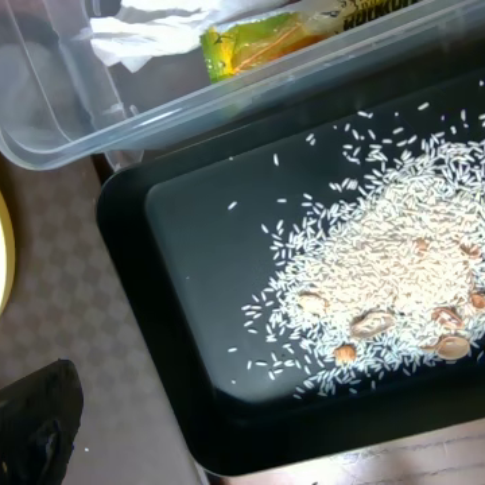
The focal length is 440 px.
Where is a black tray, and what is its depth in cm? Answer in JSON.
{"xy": [251, 431], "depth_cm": 28.6}
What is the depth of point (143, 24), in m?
0.229
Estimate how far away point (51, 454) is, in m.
0.085
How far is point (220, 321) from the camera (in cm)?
28.0
